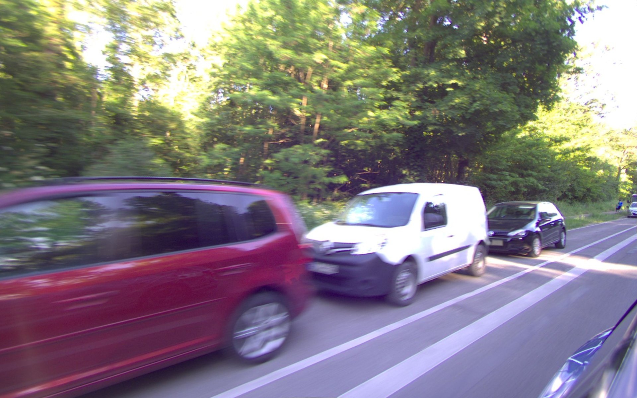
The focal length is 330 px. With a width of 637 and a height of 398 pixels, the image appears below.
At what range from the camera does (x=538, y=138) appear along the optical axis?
27.0m

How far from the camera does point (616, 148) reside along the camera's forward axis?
63514 millimetres

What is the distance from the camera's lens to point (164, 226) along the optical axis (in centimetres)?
261

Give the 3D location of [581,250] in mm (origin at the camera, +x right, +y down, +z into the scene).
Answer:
(7747, 1538, 9547)

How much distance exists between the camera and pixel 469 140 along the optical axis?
18.3m

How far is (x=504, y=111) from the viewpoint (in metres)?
13.6

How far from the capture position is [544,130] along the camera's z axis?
3173 cm

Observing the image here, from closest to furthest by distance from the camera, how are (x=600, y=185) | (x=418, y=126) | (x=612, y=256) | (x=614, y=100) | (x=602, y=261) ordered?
1. (x=602, y=261)
2. (x=612, y=256)
3. (x=418, y=126)
4. (x=600, y=185)
5. (x=614, y=100)

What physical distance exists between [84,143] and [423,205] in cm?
1222

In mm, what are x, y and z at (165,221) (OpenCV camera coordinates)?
(-1193, 201, 2639)

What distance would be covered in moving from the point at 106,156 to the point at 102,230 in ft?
29.3

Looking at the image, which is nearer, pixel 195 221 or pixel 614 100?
pixel 195 221

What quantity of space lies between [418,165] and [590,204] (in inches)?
1534

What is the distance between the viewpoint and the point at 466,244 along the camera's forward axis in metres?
5.94

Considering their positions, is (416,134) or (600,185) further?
(600,185)

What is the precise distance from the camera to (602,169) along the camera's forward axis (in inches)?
1644

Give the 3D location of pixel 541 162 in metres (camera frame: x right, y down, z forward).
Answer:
(20.30, -2.79, 29.44)

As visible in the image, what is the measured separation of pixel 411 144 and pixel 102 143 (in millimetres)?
14156

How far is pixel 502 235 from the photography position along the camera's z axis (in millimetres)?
9944

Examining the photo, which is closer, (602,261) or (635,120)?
(602,261)

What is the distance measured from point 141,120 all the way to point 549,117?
119 feet

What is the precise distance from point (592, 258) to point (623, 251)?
217 cm

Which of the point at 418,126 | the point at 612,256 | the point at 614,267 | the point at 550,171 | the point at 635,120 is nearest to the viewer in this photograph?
the point at 614,267
